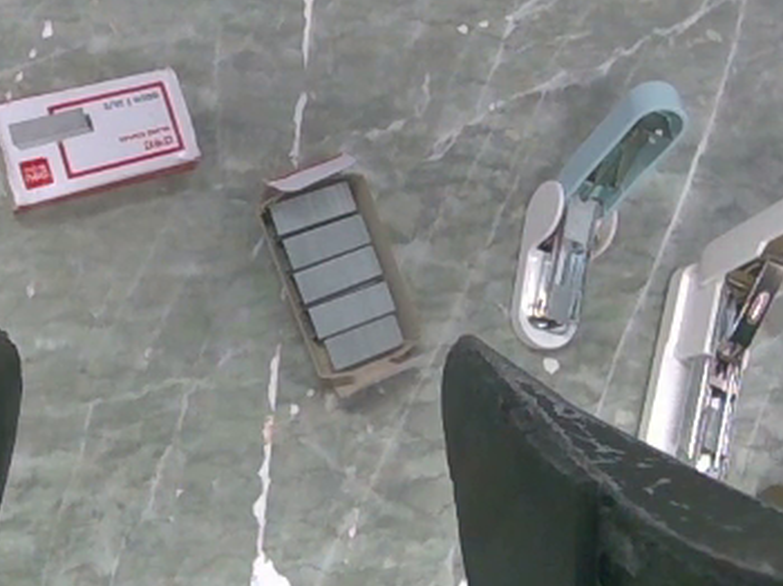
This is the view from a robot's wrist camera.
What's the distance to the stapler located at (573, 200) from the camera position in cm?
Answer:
The camera is 38.5 cm from the stapler located at (573, 200).
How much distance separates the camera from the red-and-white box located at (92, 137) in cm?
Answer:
The depth is 34.2 cm.
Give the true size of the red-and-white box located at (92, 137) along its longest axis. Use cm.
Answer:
Roughly 6.7 cm.
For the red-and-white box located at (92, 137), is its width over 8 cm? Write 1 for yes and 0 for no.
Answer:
0
